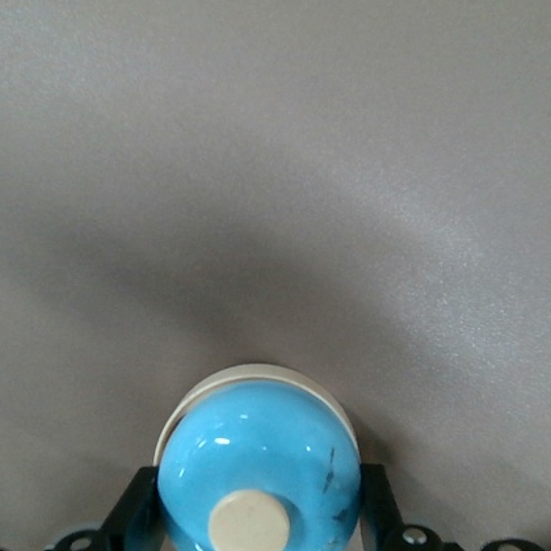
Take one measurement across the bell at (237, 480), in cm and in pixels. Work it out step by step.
Physical size ≈ 5.4 cm
Endpoints: (158, 480), (360, 480)
Apparent size = 360 - 158 = 202 px
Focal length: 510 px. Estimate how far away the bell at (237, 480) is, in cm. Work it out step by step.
Distance from the camera = focal length * physical size / apparent size = 510 * 5.4 / 202 = 13.6 cm
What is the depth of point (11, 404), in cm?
16.8
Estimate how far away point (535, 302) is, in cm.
15.4
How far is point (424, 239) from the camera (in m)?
0.15
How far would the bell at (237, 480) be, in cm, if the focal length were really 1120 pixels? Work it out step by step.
Distance from the camera = focal length * physical size / apparent size = 1120 * 5.4 / 202 = 29.9 cm
